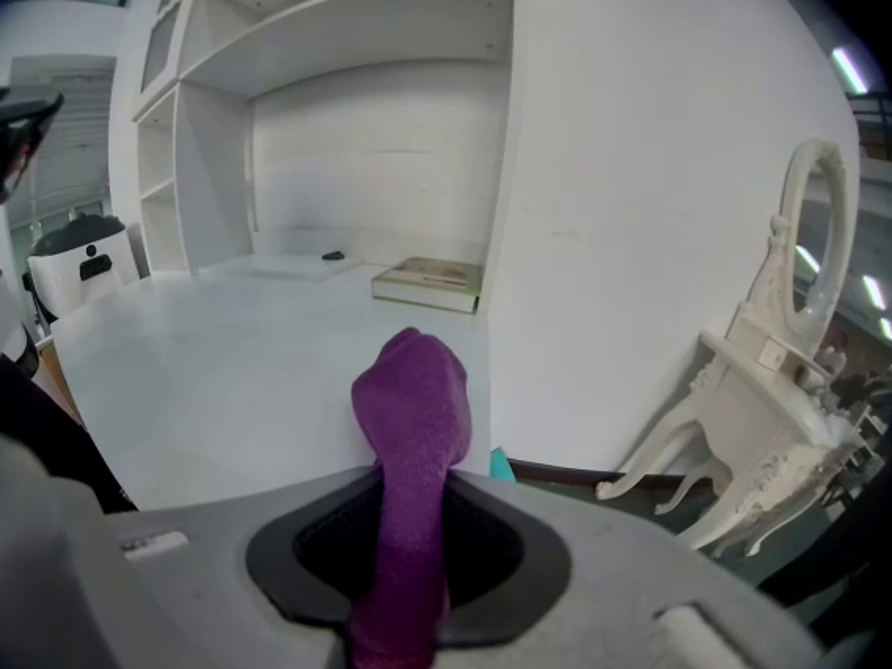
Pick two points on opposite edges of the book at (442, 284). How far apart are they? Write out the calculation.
Real span ≈ 15.2 cm
Opposite edges: (380, 274), (479, 290)
Apparent span = √((479 − 380)² + (290 − 274)²) = 100 px
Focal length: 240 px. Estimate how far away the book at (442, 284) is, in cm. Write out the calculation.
Distance = focal length × real span ÷ apparent span = 240 × 15.2 ÷ 100 = 36.5 cm
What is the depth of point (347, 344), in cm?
23.7
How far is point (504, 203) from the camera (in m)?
0.26
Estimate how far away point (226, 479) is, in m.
0.10
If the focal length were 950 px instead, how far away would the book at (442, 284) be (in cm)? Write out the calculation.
Distance = focal length × real span ÷ apparent span = 950 × 15.2 ÷ 100 = 144.4 cm
